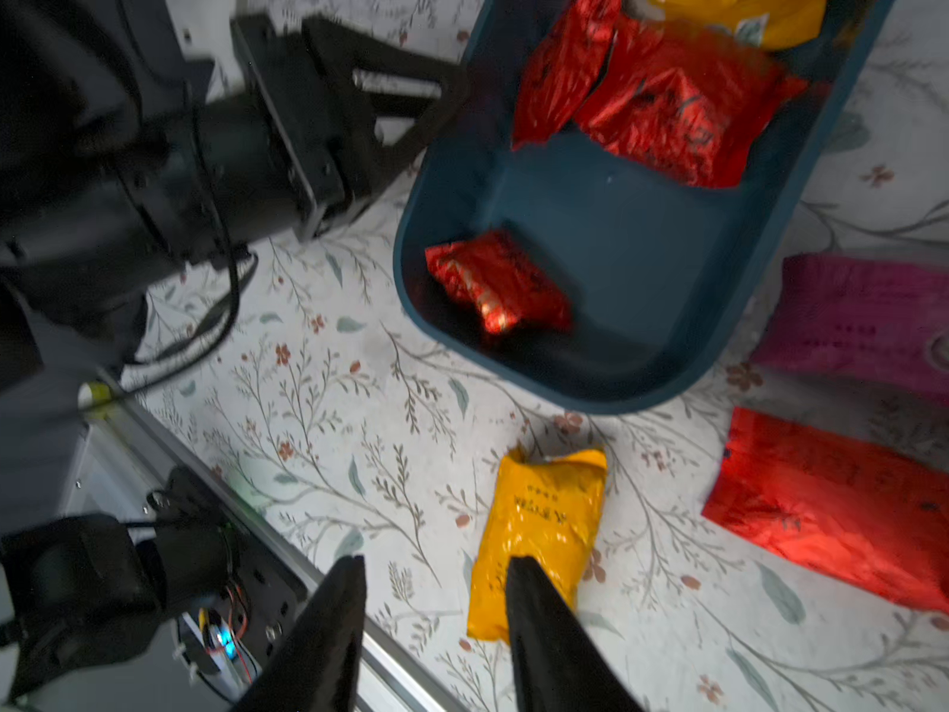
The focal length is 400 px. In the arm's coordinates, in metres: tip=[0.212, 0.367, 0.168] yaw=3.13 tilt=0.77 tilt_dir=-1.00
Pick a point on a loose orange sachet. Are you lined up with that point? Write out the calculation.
Loose orange sachet: pixel (541, 524)
Spot straight below the gripper: (555, 493)
Error right in the image ~ -0.007 m
Error up in the image ~ -0.015 m
Image right, in the arm's axes = (cos(yaw), sin(yaw)) = (cos(3.13), sin(3.13)) = (-1.000, 0.012)
Image up, in the arm's axes = (-sin(yaw), cos(yaw)) = (-0.012, -1.000)
Move = error right * image right + error up * image up = -0.007 * (-1.000, 0.012) + (-0.015) * (-0.012, -1.000) = (0.007, 0.015) m
Goal = tip + move = (0.212, 0.367) + (0.007, 0.015) = (0.219, 0.382) m
Distance to move = sqrt(0.007**2 + 0.015**2) = 0.017 m
Lined up (within 0.02 m)? 0.017 < 0.02, so yes
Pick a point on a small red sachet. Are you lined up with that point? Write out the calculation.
Small red sachet: pixel (496, 288)
Spot straight below the gripper: (555, 493)
Error right in the image ~ -0.025 m
Error up in the image ~ 0.100 m
Image right, in the arm's axes = (cos(yaw), sin(yaw)) = (cos(3.13), sin(3.13)) = (-1.000, 0.012)
Image up, in the arm's axes = (-sin(yaw), cos(yaw)) = (-0.012, -1.000)
Move = error right * image right + error up * image up = -0.025 * (-1.000, 0.012) + 0.100 * (-0.012, -1.000) = (0.024, -0.100) m
Goal = tip + move = (0.212, 0.367) + (0.024, -0.100) = (0.236, 0.267) m
Distance to move = sqrt(0.024**2 + (-0.100)**2) = 0.103 m
Lined up (within 0.02 m)? 0.103 >= 0.02, so no
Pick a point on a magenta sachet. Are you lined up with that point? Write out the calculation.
Magenta sachet: pixel (897, 332)
Spot straight below the gripper: (555, 493)
Error right in the image ~ 0.129 m
Error up in the image ~ 0.065 m
Image right, in the arm's axes = (cos(yaw), sin(yaw)) = (cos(3.13), sin(3.13)) = (-1.000, 0.012)
Image up, in the arm's axes = (-sin(yaw), cos(yaw)) = (-0.012, -1.000)
Move = error right * image right + error up * image up = 0.129 * (-1.000, 0.012) + 0.065 * (-0.012, -1.000) = (-0.130, -0.063) m
Goal = tip + move = (0.212, 0.367) + (-0.130, -0.063) = (0.082, 0.304) m
Distance to move = sqrt((-0.130)**2 + (-0.063)**2) = 0.144 m
Lined up (within 0.02 m)? 0.144 >= 0.02, so no
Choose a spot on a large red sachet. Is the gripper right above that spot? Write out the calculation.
Large red sachet: pixel (874, 512)
Spot straight below the gripper: (555, 493)
Error right in the image ~ 0.120 m
Error up in the image ~ 0.000 m
Image right, in the arm's axes = (cos(yaw), sin(yaw)) = (cos(3.13), sin(3.13)) = (-1.000, 0.012)
Image up, in the arm's axes = (-sin(yaw), cos(yaw)) = (-0.012, -1.000)
Move = error right * image right + error up * image up = 0.120 * (-1.000, 0.012) + 0.000 * (-0.012, -1.000) = (-0.120, 0.001) m
Goal = tip + move = (0.212, 0.367) + (-0.120, 0.001) = (0.092, 0.368) m
Distance to move = sqrt((-0.120)**2 + 0.001**2) = 0.120 m
Lined up (within 0.02 m)? 0.120 >= 0.02, so no
